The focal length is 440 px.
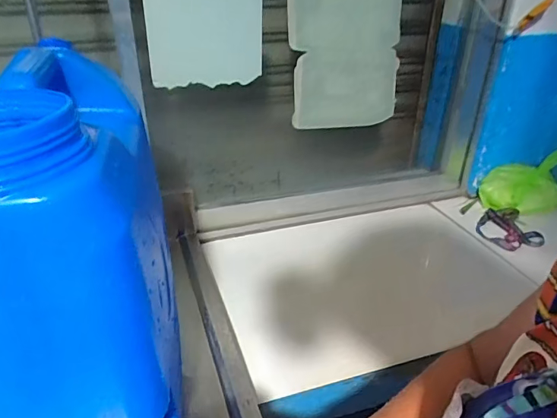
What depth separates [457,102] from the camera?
3.382 feet

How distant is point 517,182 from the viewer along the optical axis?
1.066 m

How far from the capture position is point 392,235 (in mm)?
1074

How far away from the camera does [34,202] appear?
263 mm

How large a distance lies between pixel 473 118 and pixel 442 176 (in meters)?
0.151

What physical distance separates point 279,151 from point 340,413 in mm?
608

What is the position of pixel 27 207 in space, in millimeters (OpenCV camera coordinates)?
(-153, -1, 263)

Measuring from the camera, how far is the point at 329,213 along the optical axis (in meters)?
1.015

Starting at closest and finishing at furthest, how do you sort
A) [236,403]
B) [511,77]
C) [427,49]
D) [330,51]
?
[236,403]
[330,51]
[511,77]
[427,49]

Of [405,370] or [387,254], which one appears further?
[387,254]

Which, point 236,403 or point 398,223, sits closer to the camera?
point 236,403

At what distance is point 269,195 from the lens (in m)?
1.028

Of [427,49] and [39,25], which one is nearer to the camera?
[39,25]

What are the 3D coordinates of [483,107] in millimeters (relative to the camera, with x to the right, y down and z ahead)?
(480, -237, 1032)

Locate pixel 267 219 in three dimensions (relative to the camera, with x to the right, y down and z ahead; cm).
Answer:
(-2.5, 2.3, 96.7)

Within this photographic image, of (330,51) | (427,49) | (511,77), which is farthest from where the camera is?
(427,49)

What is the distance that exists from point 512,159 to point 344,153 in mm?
413

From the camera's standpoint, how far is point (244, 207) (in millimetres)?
934

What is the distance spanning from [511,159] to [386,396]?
2.341 feet

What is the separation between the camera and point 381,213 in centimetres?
106.1

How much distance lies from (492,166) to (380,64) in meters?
0.442

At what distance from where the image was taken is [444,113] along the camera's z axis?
1.108 m

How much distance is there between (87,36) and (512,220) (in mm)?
1016
